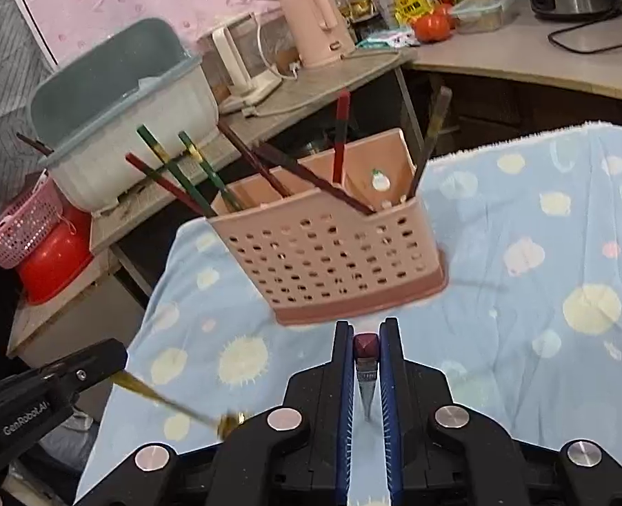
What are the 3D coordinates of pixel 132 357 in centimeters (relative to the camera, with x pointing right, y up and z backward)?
(-23.8, -13.8, -51.9)

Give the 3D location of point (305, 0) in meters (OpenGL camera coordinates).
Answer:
(-0.031, 0.625, -0.935)

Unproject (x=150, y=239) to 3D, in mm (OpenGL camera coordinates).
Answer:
(-334, 25, -847)

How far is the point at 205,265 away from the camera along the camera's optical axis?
60.5 centimetres

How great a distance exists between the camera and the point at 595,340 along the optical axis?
0.27 m

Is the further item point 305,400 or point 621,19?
point 621,19

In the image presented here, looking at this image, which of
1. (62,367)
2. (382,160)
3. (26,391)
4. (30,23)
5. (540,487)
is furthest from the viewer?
(30,23)

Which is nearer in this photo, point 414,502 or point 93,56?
point 414,502

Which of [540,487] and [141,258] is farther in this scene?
[141,258]

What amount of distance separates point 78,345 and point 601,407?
37.60 inches

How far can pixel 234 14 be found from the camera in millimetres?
1023

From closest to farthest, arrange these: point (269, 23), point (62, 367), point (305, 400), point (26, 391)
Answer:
point (305, 400)
point (26, 391)
point (62, 367)
point (269, 23)

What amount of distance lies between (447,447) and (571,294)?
0.31m

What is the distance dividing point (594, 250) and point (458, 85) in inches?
29.91

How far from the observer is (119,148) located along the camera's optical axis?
789 millimetres

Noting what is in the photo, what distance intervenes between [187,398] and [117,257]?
49.5cm

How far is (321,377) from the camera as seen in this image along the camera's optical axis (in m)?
0.10

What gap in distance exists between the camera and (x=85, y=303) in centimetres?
82.1

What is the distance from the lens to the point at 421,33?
94.6 centimetres

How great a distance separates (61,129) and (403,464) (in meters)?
1.07

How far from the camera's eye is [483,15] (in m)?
0.84

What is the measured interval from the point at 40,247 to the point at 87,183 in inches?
9.09

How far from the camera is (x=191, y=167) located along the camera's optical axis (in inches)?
32.20
